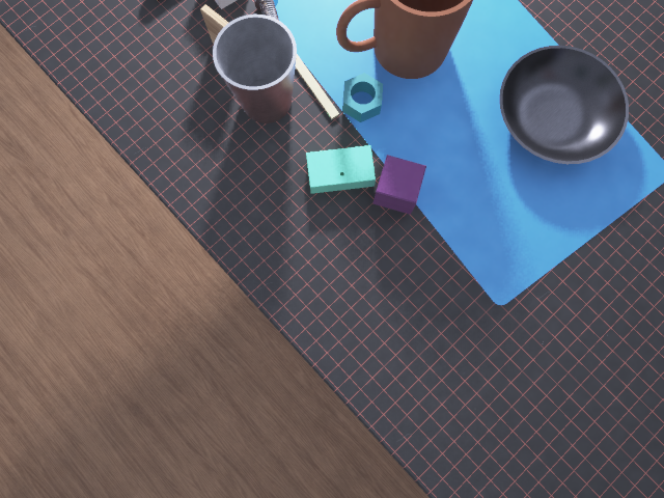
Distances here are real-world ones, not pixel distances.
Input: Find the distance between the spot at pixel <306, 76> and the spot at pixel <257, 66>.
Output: 5 centimetres.
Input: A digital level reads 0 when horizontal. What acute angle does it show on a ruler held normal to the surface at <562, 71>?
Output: 51°.
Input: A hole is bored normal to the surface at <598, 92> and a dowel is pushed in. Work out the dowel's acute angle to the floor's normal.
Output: 41°.
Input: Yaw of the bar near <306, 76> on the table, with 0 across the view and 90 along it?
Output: 57°.
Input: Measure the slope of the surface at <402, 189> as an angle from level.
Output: 0°.
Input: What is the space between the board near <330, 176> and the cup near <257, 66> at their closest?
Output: 5 centimetres.
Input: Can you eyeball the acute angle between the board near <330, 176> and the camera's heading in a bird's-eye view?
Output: 82°.
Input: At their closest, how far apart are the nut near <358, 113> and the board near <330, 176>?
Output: 3 centimetres.
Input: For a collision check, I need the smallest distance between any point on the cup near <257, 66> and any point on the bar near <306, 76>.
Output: 2 centimetres.
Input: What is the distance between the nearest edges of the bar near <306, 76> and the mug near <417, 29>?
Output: 4 centimetres.
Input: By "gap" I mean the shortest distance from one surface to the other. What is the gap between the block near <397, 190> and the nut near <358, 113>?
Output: 5 centimetres.
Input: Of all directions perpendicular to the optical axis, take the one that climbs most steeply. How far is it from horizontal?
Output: 12°.
